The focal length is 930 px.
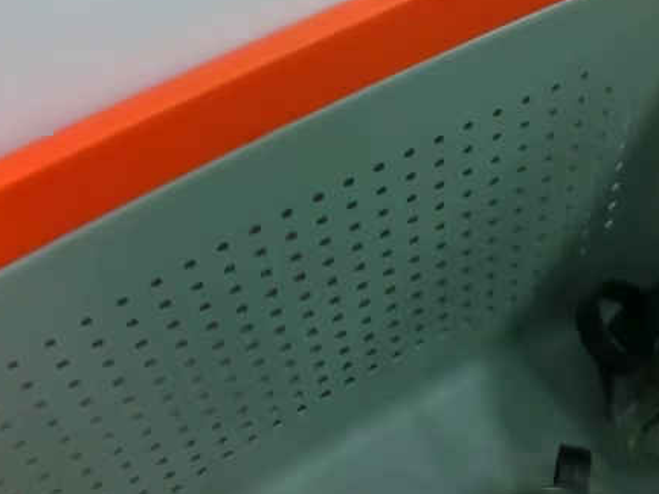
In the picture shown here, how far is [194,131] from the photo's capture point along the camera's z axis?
0.705ft

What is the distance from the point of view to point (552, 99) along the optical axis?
0.279 metres

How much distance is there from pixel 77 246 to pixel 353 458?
0.174 m

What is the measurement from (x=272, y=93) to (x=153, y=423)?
0.386 feet

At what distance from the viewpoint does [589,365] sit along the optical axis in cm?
36.8

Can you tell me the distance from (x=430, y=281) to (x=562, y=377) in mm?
85

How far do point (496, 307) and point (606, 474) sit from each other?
71mm

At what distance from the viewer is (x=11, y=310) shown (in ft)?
0.727

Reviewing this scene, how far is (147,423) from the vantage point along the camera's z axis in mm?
283

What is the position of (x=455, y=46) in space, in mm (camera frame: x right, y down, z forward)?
(33, -52, 241)

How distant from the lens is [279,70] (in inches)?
8.51

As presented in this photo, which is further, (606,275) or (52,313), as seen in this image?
(606,275)

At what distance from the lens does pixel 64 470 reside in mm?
276

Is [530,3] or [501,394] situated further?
[501,394]

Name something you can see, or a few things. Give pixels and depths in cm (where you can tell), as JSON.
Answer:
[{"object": "orange band", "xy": [238, 102]}, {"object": "storage bin", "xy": [316, 345], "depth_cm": 30.6}]

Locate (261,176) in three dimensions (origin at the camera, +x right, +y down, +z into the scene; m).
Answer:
(-0.017, -0.018, 0.235)

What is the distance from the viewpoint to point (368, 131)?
0.805 ft

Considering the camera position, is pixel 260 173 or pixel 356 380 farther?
pixel 356 380
